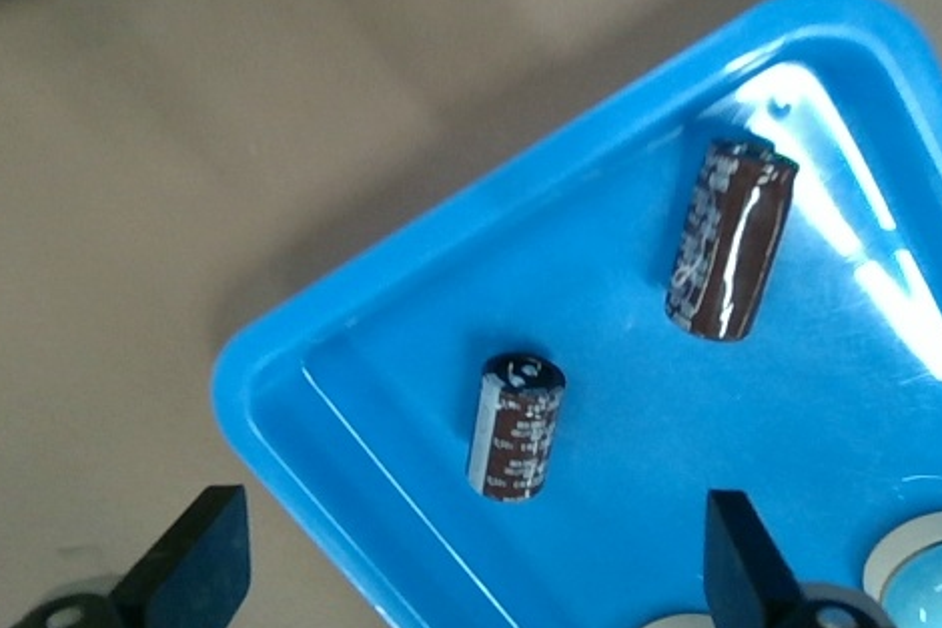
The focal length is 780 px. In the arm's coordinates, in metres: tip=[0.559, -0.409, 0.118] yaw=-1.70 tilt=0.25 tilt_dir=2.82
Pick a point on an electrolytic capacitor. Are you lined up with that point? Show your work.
Electrolytic capacitor: pixel (522, 394)
Spot straight below the gripper: (512, 297)
Offset right in the picture ~ 0.004 m
Offset up in the picture ~ -0.024 m
Picture right, in the arm's axes = (cos(yaw), sin(yaw)) = (cos(-1.70), sin(-1.70)) = (-0.129, -0.992)
Picture up, in the arm's axes = (-sin(yaw), cos(yaw)) = (0.992, -0.129)
Move = offset right * picture right + offset up * picture up = 0.004 * (-0.129, -0.992) + (-0.024) * (0.992, -0.129) = (-0.024, -0.001) m
Target = tip + move = (0.559, -0.409) + (-0.024, -0.001) = (0.535, -0.410) m
Distance to move = sqrt((-0.024)**2 + (-0.001)**2) = 0.024 m
Lined up (within 0.02 m)? 0.024 >= 0.02, so no
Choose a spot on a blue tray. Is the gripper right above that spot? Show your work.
Blue tray: pixel (908, 380)
Spot straight below the gripper: (512, 297)
Offset right in the picture ~ 0.146 m
Offset up in the picture ~ -0.034 m
Picture right, in the arm's axes = (cos(yaw), sin(yaw)) = (cos(-1.70), sin(-1.70)) = (-0.129, -0.992)
Picture up, in the arm's axes = (-sin(yaw), cos(yaw)) = (0.992, -0.129)
Move = offset right * picture right + offset up * picture up = 0.146 * (-0.129, -0.992) + (-0.034) * (0.992, -0.129) = (-0.053, -0.140) m
Target = tip + move = (0.559, -0.409) + (-0.053, -0.140) = (0.506, -0.549) m
Distance to move = sqrt((-0.053)**2 + (-0.140)**2) = 0.150 m
Lined up (within 0.02 m)? 0.150 >= 0.02, so no
